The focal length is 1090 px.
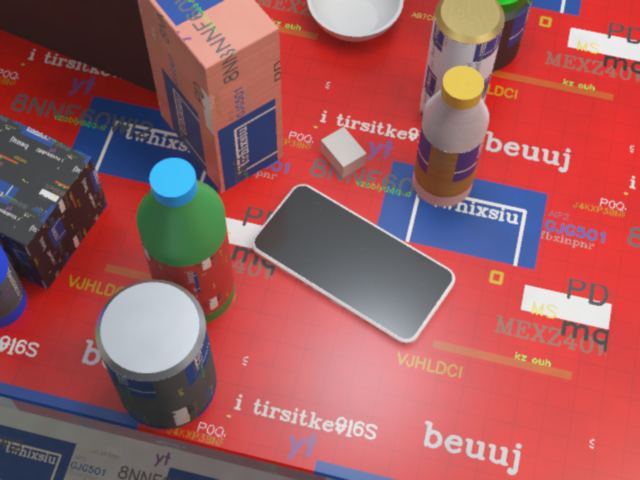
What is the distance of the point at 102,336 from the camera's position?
72.6 centimetres

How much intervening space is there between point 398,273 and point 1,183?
1.026 feet

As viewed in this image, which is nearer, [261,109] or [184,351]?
[184,351]

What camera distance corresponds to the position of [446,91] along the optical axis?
0.787m

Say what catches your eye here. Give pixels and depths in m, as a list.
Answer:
- bottle [451, 138]: 0.815 m
- phone [354, 263]: 0.867 m

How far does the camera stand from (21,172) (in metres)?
0.824

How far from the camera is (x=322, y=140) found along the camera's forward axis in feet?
2.986

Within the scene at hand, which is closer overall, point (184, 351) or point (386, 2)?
point (184, 351)

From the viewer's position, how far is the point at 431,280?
0.861 meters

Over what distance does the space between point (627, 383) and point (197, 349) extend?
0.335 metres

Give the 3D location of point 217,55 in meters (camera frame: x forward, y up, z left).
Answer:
(0.759, 0.128, 0.071)

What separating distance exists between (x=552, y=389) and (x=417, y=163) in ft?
0.679

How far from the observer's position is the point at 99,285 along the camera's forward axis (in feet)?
2.837

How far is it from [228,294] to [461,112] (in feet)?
0.737

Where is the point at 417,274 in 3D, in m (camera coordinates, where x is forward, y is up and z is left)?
(0.863, -0.027, -0.077)

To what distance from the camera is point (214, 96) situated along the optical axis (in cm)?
78.7

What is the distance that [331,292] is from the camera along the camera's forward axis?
855 millimetres

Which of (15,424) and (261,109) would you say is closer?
(261,109)
